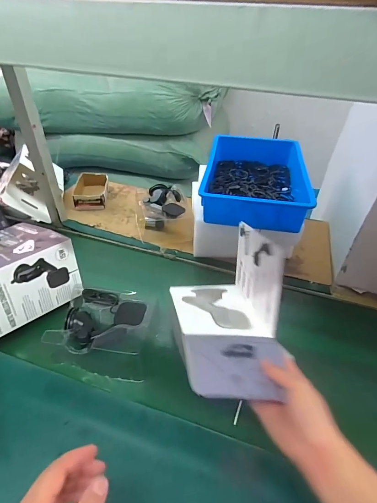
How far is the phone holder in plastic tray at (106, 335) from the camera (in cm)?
60.5
